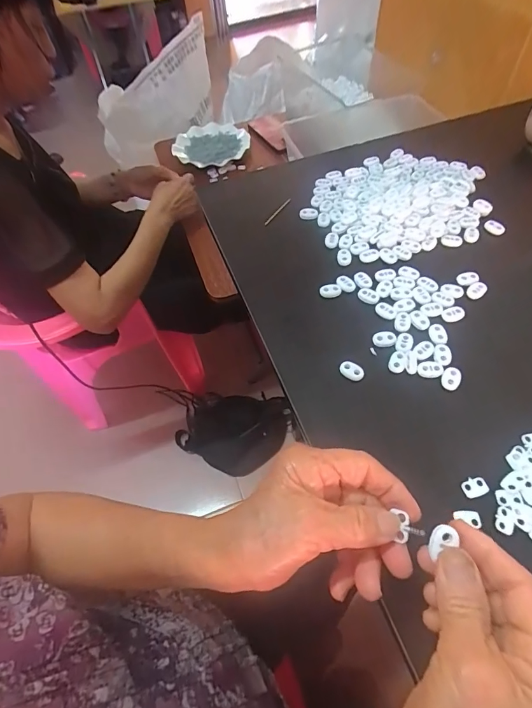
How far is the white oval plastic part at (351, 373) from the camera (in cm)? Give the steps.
Endpoints: (339, 365), (364, 377)
Real span ≈ 2.5 cm
Span in pixels = √((364 − 339)² + (377 − 365)²) = 28 px
Focal length ≈ 390 px
Depth = focal length × real span ÷ span in pixels = 390 × 2.5 ÷ 28 = 34.8 cm
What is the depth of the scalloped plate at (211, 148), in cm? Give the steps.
Endpoints: (171, 149), (250, 141)
Real span ≈ 20.2 cm
Span in pixels = √((250 − 171)² + (149 − 141)²) = 79 px
Depth = focal length × real span ÷ span in pixels = 390 × 20.2 ÷ 79 = 99.7 cm
